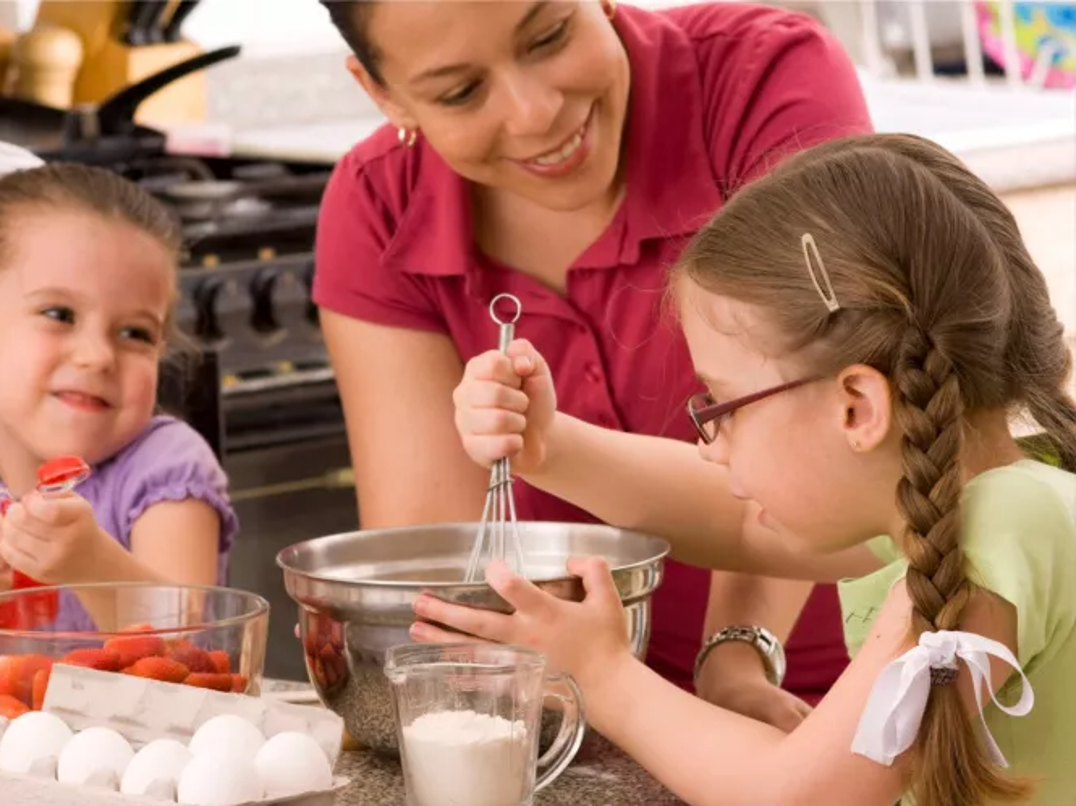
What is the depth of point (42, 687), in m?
2.249
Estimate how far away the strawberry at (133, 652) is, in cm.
224.4
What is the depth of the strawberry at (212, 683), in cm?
226.8
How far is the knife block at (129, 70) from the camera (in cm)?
518.3
